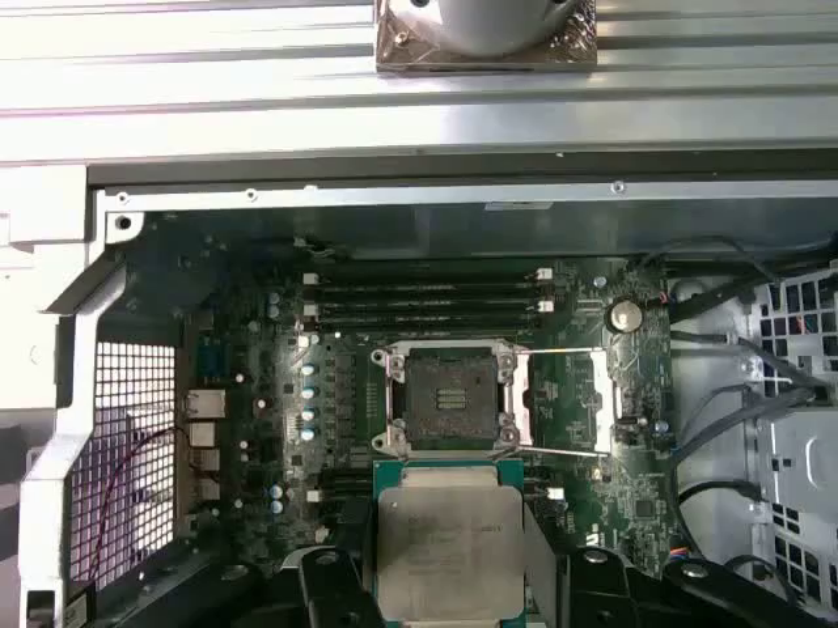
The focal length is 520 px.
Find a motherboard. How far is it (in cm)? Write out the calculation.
Location: (350, 365)
Opposite edges: (224, 414), (669, 416)
Apparent size = √((669 − 224)² + (416 − 414)²) = 445 px
Real size ≈ 28.3 cm
Depth = focal length × real size / apparent size = 520 × 28.3 / 445 = 33.1 cm
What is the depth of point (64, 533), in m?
0.193
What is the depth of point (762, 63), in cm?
36.4
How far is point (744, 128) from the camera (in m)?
0.360
